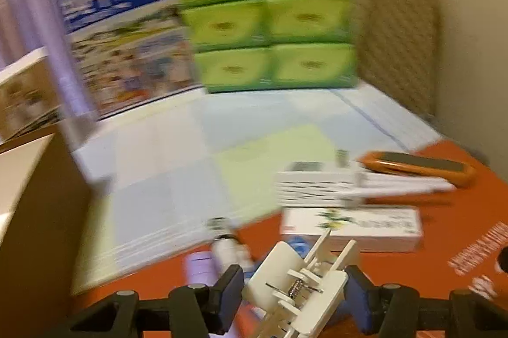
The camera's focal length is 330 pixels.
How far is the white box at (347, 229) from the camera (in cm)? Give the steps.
Actual span ≈ 13.0 cm
Edges: (281, 229), (421, 229)
Apparent span = 421 - 281 = 140 px
Depth = focal length × actual span / apparent span = 330 × 13.0 / 140 = 30.6 cm
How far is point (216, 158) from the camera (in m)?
0.42
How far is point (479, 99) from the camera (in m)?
0.81
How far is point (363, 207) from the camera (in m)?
0.31
